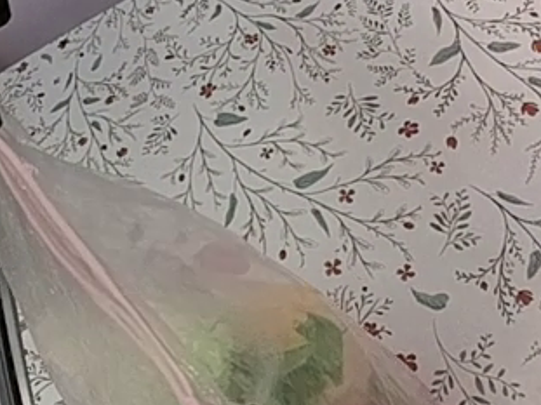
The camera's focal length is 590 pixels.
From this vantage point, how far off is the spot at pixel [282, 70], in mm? about 563 mm
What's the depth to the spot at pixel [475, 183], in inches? about 17.4 in
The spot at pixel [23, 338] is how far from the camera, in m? about 0.483 m
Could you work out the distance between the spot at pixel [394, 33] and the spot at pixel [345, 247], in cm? about 22.7 cm
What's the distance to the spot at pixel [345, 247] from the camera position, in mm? about 447 mm
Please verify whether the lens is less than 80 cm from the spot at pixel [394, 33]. yes
